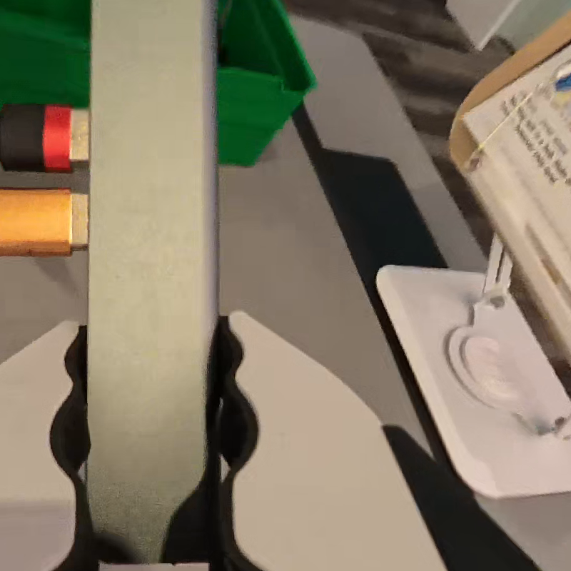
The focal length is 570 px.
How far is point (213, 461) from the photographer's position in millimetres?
113

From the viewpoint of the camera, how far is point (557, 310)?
406 millimetres

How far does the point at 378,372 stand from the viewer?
19.78 inches

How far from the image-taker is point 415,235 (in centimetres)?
65.2

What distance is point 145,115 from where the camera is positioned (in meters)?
0.12

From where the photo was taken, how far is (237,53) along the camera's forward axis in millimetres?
648
